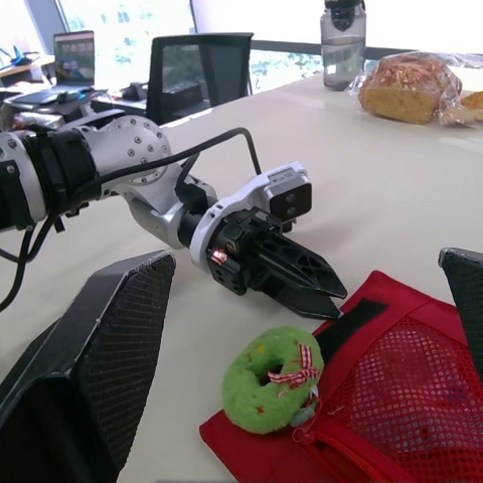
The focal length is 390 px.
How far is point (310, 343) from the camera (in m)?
0.253
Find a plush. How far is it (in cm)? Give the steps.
Position in the image: (260, 405)
Edges: (236, 424), (307, 333)
Apparent span = √((307 - 236)² + (424 - 333)²) = 115 px
Actual span ≈ 7.1 cm
Depth = focal length · actual span / apparent span = 390 · 7.1 / 115 = 24.1 cm
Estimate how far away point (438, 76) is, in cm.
53.9
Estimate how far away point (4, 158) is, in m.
0.250
